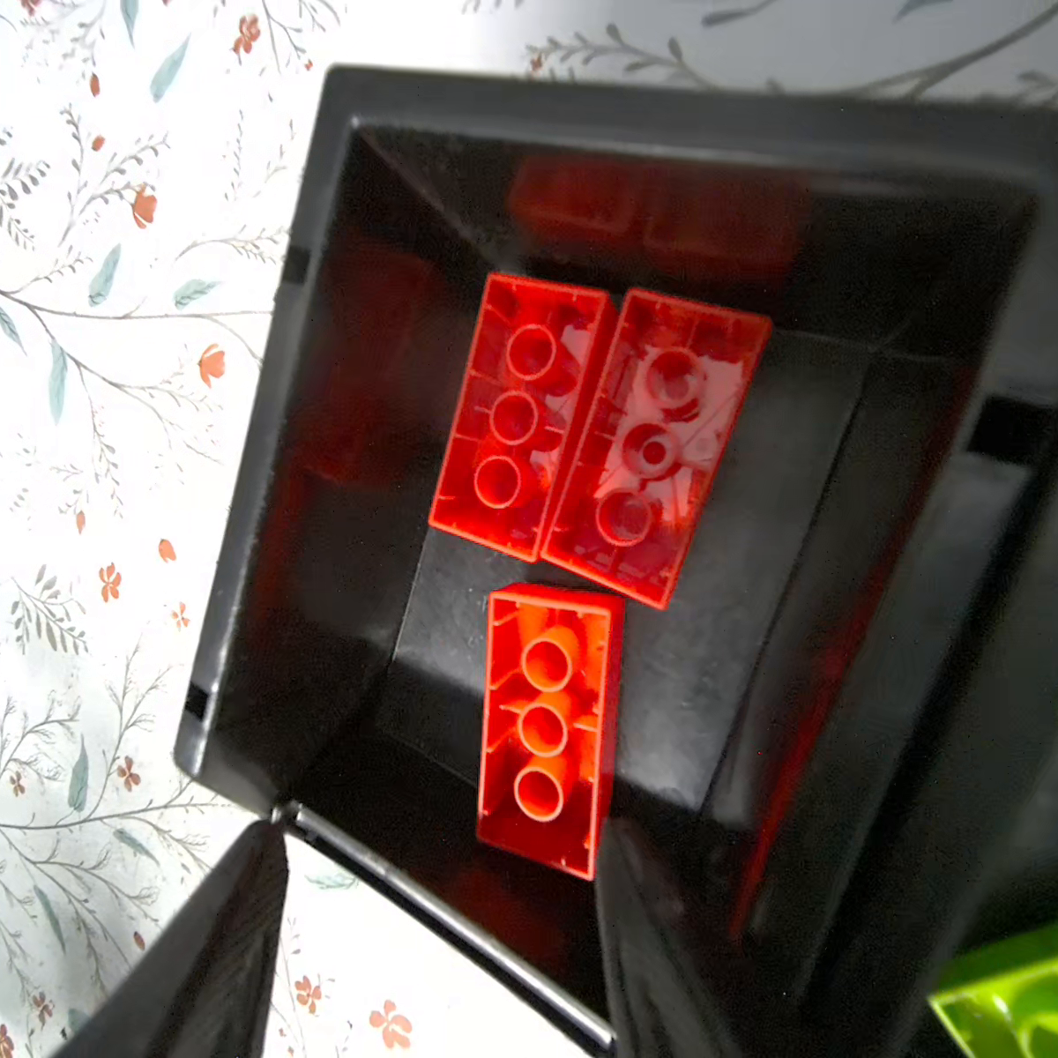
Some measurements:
**I'm wondering whether the red lego at pixel column 553, row 633 is less wide than 0.6 inches.**
no

**What depth does the camera see the red lego at pixel column 553, row 633 at? Roughly is fine.**
6 inches from the camera.

